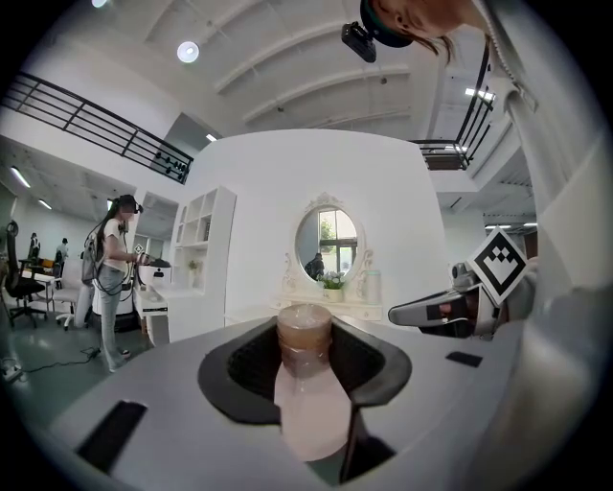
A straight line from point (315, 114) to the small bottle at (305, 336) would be 584.0 centimetres long.
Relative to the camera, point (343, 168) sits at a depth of 108.2 centimetres.
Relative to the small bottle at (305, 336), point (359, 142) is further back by 97.8 centimetres.
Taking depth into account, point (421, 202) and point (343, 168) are 65.3 centimetres apart.
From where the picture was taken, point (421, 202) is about 81.1 centimetres away.
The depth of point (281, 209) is 125.0 centimetres.
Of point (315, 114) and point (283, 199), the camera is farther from point (315, 114).
